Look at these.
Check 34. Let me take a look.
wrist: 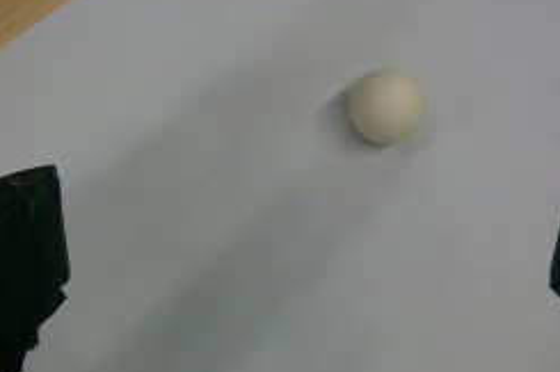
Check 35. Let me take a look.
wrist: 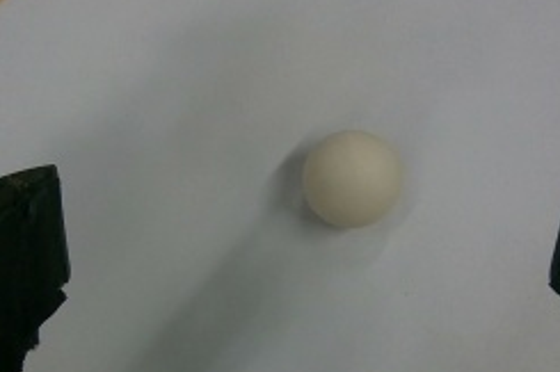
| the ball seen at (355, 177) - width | 39 mm |
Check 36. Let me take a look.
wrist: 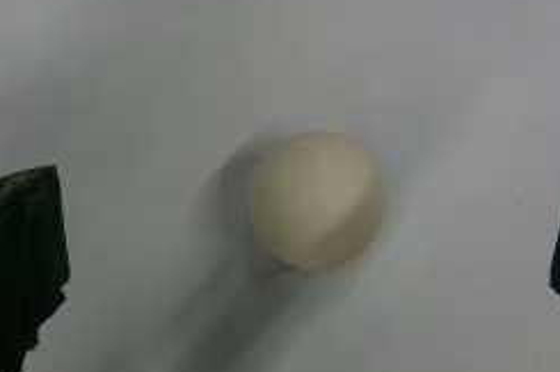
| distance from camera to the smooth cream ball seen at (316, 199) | 128 mm |
